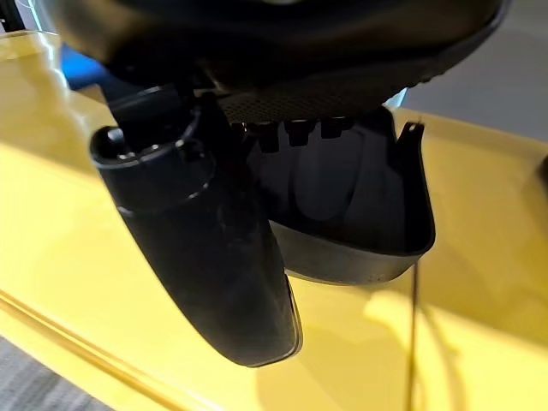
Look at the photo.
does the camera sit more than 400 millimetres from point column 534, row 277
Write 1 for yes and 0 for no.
0

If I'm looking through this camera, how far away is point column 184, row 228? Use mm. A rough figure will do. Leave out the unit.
65

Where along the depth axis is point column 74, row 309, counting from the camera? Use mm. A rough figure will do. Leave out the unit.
155

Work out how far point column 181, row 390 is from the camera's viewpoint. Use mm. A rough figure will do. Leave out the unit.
128

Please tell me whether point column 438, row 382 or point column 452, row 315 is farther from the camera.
point column 452, row 315

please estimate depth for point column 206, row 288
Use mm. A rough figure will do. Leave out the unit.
75

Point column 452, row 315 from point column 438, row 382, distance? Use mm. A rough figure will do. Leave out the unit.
50

